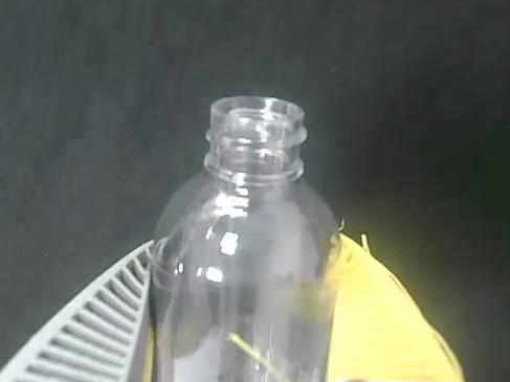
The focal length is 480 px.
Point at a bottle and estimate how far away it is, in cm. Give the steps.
Location: (245, 251)
Edge pixels: (151, 268), (333, 268)
Size in pixels = 333 - 151 = 182 px
Physical size ≈ 4.1 cm
Distance = focal length * physical size / size in pixels = 480 * 4.1 / 182 = 10.8 cm
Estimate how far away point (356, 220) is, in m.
0.20
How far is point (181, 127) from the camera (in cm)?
20.7
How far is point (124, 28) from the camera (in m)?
0.20
